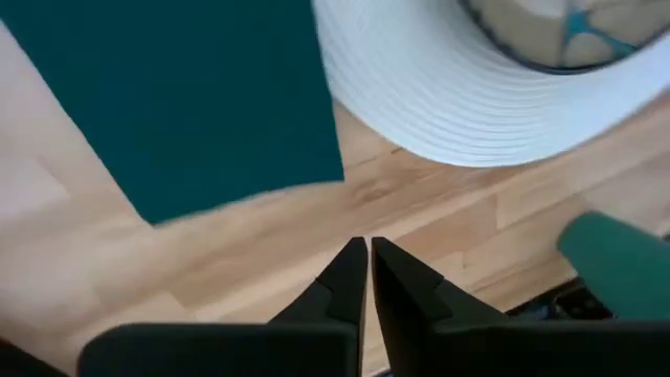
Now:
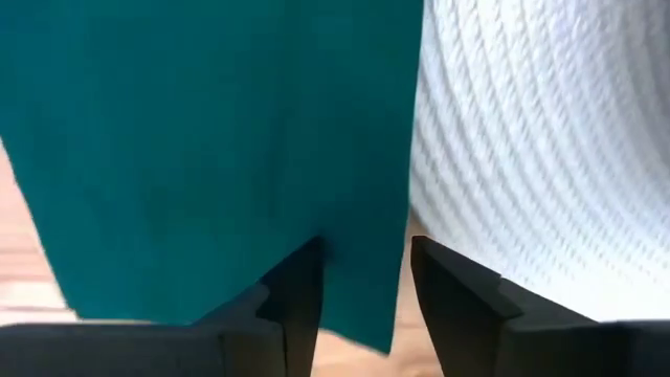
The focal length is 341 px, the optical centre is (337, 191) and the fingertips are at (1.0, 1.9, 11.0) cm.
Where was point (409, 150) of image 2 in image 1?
[322, 65]
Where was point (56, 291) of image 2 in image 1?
[130, 215]
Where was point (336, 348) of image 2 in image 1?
[309, 194]
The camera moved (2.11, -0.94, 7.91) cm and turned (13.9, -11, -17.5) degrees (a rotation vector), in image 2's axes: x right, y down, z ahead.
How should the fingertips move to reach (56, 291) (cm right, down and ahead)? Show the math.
In image 1: (130, 215)
Lens distortion: small
With the camera's turn undone = (130, 215) rotated by (-13.9, 11, 17.5) degrees = (197, 243)
Disparity in x = 197 − 56 = 141 px
Pixels from centre = 197 − 337 = -140 px
Depth = (focal length × move right − pixels from centre × move ahead) / disparity = (341 × 2.11 − (-140) × 7.91) / 141 = (719.51 − (-1107.4)) / 141 = 1826.91 / 141 = 13.0 cm
Right of the camera ≈ -10.9 cm
Down from the camera ≈ 3.9 cm
Offset = (right, down, depth) − fingertips = (-10.9, 3.9, 13.0) − (1.0, 1.9, 11.0) = (-11.9, 2.0, 2.0) cm
Between the fingers? no
